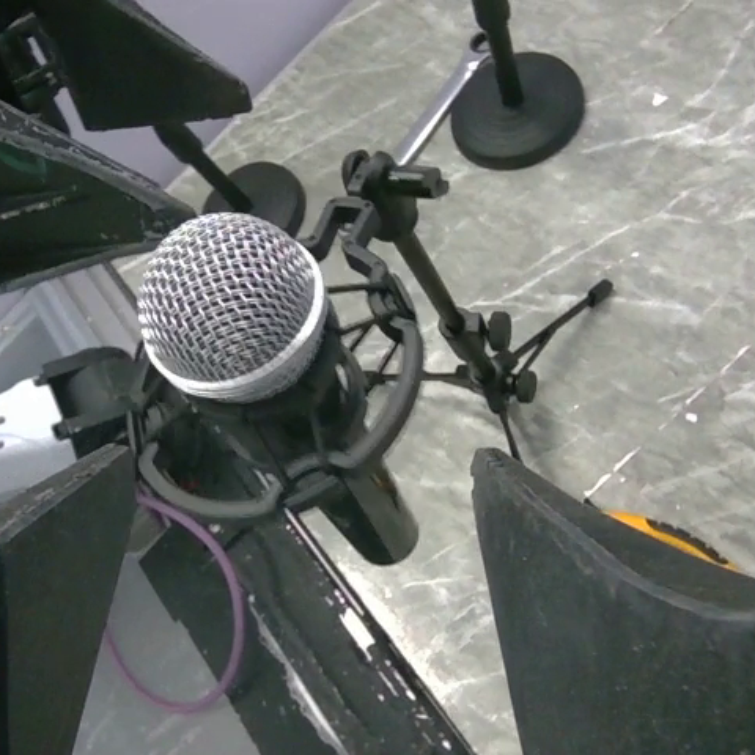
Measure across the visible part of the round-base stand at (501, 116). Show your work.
Physical size ~ 10.7 cm
Opposite edges: (453, 132), (582, 91)
Size in the image = sqrt((582 - 453)**2 + (132 - 91)**2) = 135 px
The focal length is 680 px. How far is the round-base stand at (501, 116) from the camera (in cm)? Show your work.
Depth = focal length * physical size / size in the image = 680 * 10.7 / 135 = 53.9 cm
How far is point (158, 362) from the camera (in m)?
0.18
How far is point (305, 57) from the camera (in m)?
0.70
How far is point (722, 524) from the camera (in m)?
0.43
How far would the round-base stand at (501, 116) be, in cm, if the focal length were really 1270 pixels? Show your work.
Depth = focal length * physical size / size in the image = 1270 * 10.7 / 135 = 100.7 cm
